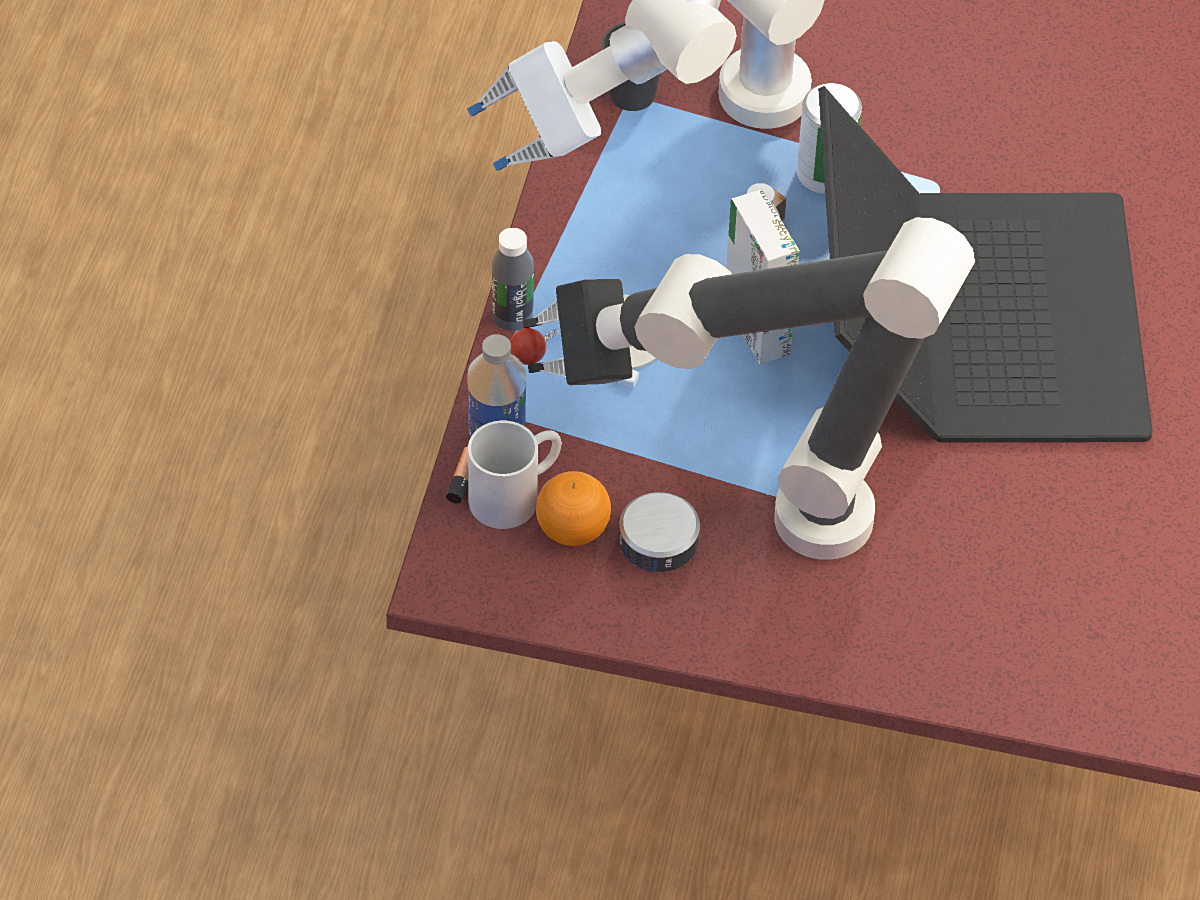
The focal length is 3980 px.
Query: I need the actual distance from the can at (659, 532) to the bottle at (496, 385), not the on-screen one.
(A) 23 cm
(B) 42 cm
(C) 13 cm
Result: (A) 23 cm
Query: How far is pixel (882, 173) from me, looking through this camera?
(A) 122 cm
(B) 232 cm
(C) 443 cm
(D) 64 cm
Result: (C) 443 cm
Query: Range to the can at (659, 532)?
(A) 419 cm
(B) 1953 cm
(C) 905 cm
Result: (A) 419 cm
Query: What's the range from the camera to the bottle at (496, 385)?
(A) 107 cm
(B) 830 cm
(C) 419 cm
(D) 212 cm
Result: (C) 419 cm
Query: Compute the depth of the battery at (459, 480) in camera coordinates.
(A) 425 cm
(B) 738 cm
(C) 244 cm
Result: (A) 425 cm
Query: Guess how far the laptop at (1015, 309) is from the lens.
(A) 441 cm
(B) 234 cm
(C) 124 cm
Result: (A) 441 cm
